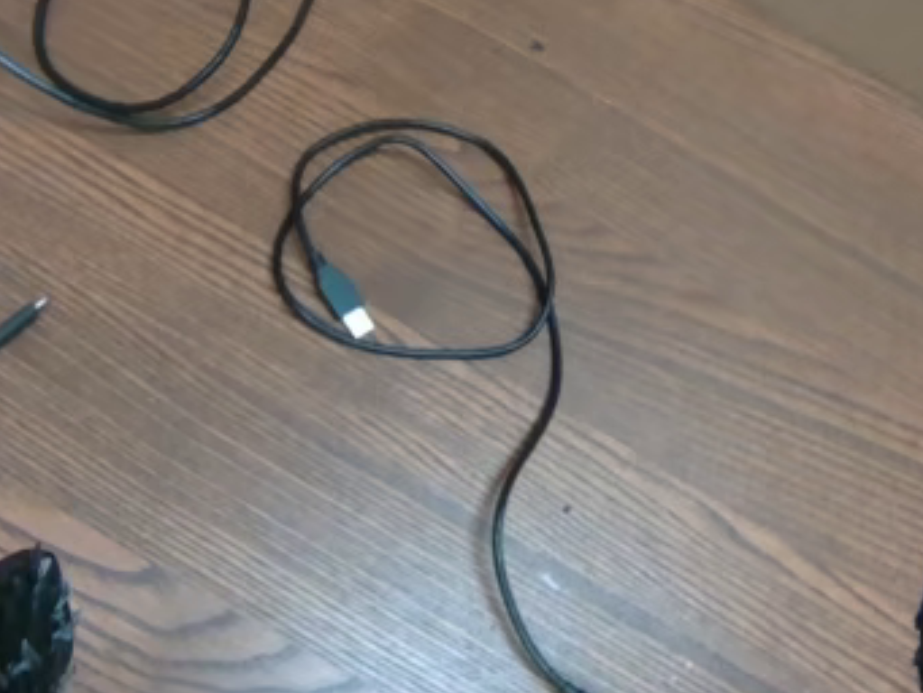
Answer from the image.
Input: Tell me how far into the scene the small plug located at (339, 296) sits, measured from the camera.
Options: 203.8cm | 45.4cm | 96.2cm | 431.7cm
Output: 45.4cm
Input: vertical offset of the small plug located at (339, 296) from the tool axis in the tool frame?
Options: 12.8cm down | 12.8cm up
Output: 12.8cm down
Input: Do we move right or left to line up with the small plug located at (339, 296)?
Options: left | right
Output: left
